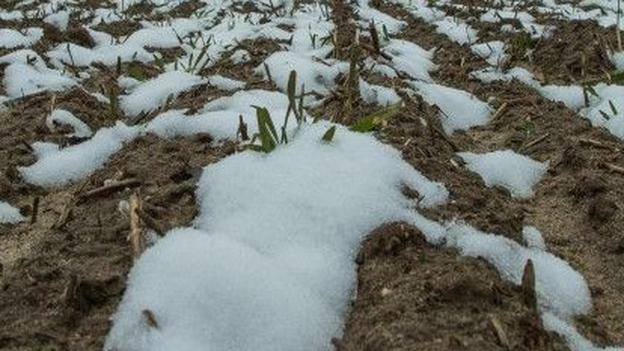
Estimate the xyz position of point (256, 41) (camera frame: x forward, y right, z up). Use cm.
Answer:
(467, -38, 93)

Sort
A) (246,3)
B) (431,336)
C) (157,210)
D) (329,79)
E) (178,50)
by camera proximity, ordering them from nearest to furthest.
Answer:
1. (431,336)
2. (157,210)
3. (329,79)
4. (178,50)
5. (246,3)

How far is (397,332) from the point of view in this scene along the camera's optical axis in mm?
1382

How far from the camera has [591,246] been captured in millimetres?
1996

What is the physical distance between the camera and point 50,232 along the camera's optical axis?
1.95 metres

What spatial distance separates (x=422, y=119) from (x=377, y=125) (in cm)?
67

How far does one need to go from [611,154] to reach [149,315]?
6.36 ft

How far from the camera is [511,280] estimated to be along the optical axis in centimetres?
167

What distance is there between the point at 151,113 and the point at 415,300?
184 cm

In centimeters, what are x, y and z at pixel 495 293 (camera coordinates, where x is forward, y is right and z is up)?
(149, 39, -25)

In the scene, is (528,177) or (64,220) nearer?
(64,220)

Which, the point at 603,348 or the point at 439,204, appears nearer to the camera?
the point at 603,348

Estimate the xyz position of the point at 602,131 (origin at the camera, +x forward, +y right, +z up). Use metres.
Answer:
(2.92, 1.24, 0.19)

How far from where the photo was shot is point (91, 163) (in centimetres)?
258

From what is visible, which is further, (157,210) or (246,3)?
(246,3)

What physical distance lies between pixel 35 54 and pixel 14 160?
225cm

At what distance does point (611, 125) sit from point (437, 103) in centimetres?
76

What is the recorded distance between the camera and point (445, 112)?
10.4ft

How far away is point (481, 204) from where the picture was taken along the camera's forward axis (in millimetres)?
2029

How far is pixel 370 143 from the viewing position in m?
2.12

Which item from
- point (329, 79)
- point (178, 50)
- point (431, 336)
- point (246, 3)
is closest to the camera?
point (431, 336)

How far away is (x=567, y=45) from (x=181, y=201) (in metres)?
3.36

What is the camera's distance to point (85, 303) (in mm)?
1529
